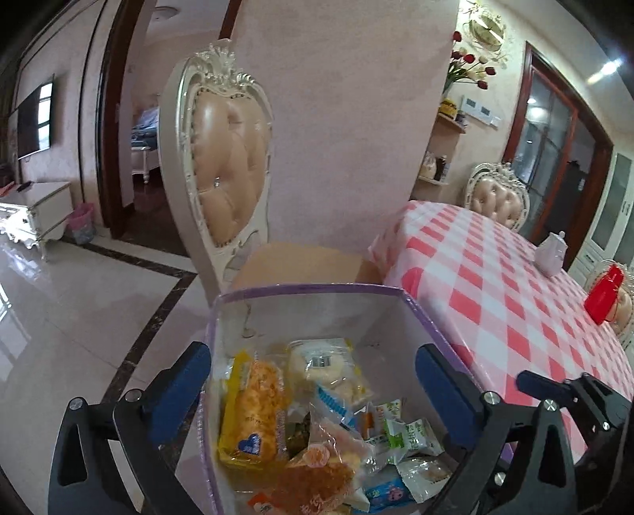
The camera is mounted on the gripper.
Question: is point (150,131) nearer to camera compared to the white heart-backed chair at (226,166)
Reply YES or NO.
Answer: NO

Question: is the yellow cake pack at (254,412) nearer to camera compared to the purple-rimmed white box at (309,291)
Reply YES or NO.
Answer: YES

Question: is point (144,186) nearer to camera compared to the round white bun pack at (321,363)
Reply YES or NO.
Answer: NO

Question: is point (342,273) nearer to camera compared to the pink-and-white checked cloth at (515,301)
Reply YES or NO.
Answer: NO

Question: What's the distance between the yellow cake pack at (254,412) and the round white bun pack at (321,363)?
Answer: 12.1 cm

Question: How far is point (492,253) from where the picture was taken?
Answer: 51.3 cm

